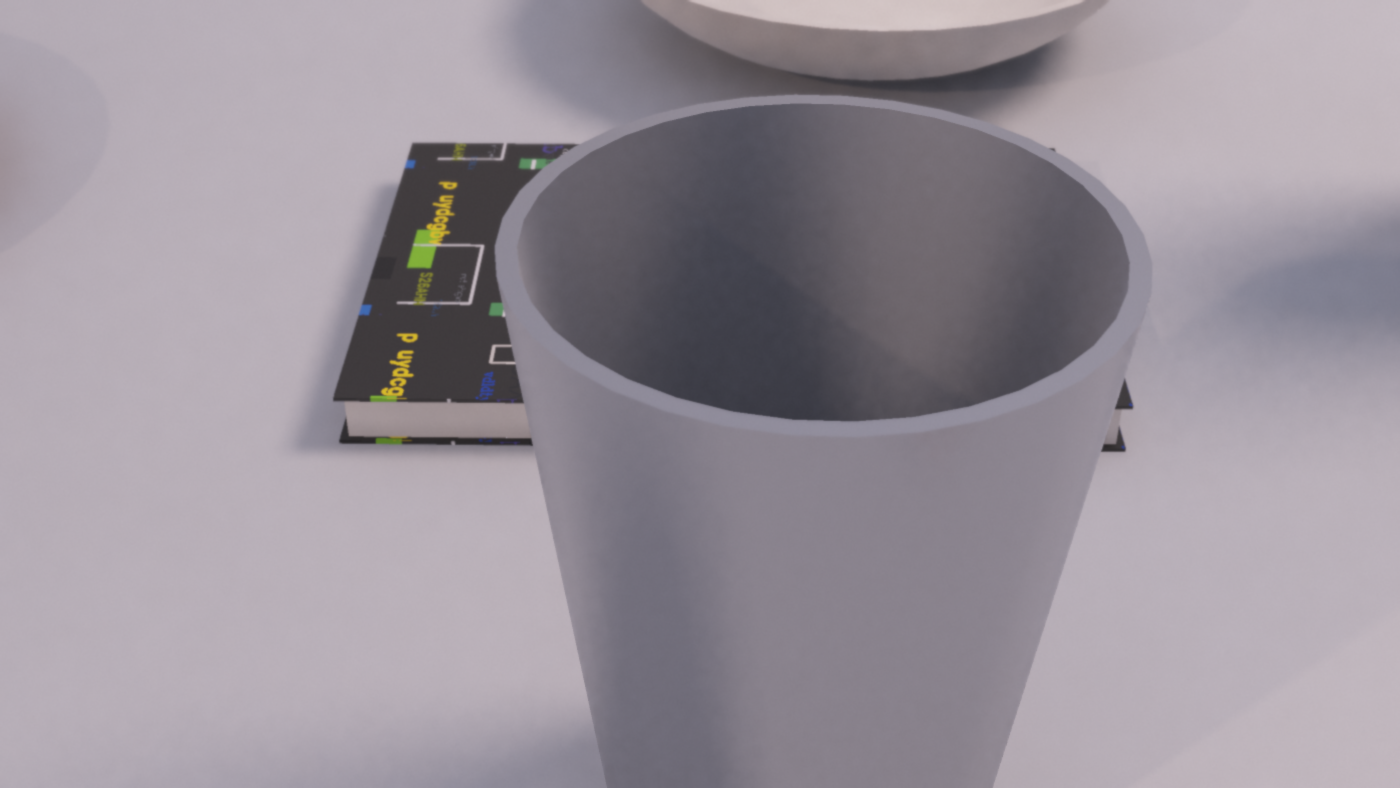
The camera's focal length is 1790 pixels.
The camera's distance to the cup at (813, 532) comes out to 21.9 centimetres.
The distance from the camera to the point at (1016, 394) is 21.5 centimetres.
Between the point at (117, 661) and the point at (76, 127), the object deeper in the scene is the point at (76, 127).
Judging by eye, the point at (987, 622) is 24.0 centimetres from the camera.
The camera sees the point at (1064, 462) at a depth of 22.8 centimetres.
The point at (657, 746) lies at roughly 26.0 centimetres from the camera.
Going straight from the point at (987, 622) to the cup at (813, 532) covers 3.5 centimetres.
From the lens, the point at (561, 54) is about 55.7 centimetres away.
